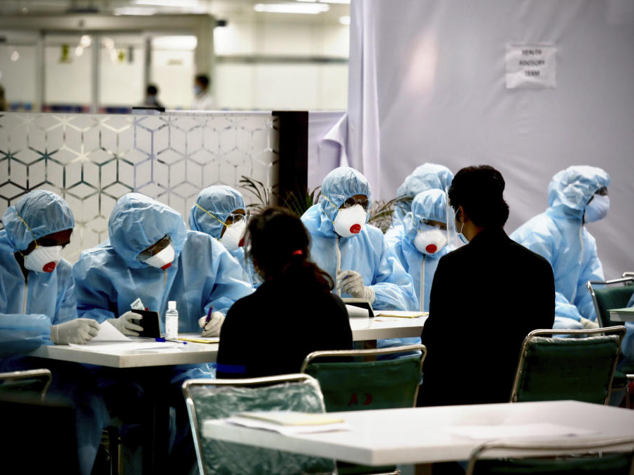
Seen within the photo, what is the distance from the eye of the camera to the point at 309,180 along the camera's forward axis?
45.0 feet

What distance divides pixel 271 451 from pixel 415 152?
32.9 feet

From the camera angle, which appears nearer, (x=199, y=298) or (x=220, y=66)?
(x=220, y=66)

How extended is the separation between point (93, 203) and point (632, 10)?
6111mm

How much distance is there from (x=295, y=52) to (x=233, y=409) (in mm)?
1147

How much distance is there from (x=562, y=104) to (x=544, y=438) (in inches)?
440

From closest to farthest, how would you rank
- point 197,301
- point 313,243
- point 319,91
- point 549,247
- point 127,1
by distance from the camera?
point 127,1 < point 319,91 < point 197,301 < point 313,243 < point 549,247

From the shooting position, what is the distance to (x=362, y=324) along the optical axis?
7.90 metres

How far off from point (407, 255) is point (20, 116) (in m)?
2.65

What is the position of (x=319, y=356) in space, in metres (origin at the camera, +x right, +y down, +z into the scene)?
(0.01, 0.37, 5.49)

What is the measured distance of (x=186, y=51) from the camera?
3232 millimetres

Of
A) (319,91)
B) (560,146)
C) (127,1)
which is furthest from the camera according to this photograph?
(560,146)

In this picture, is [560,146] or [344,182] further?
[560,146]

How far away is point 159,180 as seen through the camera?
36.2 feet

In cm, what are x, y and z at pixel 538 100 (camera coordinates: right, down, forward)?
(184, -114, 1491)

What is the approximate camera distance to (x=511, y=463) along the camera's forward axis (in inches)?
147

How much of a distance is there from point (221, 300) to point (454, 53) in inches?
270

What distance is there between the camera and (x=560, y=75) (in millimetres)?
14905

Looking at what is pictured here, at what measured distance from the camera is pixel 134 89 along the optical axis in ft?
10.1

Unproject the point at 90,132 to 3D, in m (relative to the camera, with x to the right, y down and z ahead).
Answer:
(-1.33, -0.62, 10.57)

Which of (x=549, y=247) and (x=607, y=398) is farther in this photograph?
(x=549, y=247)

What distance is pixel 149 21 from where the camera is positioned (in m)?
3.00

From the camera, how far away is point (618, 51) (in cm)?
1493
